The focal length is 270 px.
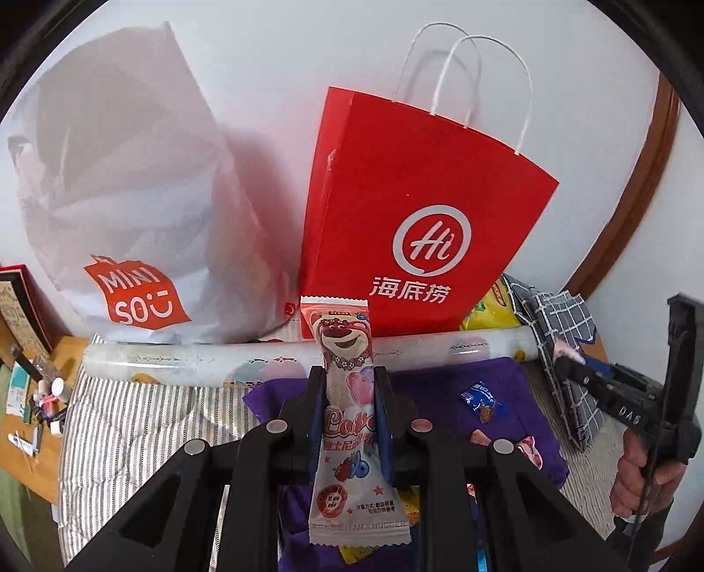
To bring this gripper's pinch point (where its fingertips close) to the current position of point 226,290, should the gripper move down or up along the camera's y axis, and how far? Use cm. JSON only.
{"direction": "up", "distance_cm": 4.8}

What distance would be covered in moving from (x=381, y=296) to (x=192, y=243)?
20.1 cm

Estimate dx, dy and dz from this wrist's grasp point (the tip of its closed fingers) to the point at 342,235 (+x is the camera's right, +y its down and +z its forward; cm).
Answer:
(-0.3, -9.7, 10.3)

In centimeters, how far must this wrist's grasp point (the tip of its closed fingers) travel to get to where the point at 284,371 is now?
13.1

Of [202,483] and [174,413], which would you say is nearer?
[202,483]

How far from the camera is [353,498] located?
0.258 ft

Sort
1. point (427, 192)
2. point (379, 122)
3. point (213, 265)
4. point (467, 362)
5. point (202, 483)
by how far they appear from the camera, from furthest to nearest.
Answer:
point (467, 362)
point (427, 192)
point (213, 265)
point (379, 122)
point (202, 483)

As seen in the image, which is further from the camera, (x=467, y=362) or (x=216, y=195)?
(x=467, y=362)

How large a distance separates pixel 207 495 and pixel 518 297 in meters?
0.517

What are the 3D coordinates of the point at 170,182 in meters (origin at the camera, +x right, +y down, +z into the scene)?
(-0.111, -0.078, 0.132)

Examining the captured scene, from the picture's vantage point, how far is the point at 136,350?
0.208 m

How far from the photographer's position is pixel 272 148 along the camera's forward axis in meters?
0.247

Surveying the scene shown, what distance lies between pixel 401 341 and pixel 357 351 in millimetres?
192

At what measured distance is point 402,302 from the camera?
30.8 cm

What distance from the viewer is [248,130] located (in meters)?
0.226

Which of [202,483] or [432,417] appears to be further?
[432,417]

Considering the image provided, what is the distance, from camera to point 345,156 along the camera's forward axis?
17.9cm

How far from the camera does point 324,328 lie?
0.128 meters

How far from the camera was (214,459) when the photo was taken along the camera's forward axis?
6.4 centimetres

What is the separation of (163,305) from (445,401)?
0.316m

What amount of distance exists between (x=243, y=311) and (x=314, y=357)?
0.083 meters

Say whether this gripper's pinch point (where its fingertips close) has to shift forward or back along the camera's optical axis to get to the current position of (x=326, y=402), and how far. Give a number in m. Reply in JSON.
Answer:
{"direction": "back", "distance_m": 0.028}

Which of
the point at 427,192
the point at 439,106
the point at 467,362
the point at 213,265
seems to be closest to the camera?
the point at 213,265

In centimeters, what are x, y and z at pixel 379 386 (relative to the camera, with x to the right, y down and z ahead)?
(1.3, 3.1, 10.1)

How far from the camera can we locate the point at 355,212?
218mm

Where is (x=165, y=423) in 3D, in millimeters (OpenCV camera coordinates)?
(-181, 118, 206)

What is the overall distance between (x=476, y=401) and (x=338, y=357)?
0.854ft
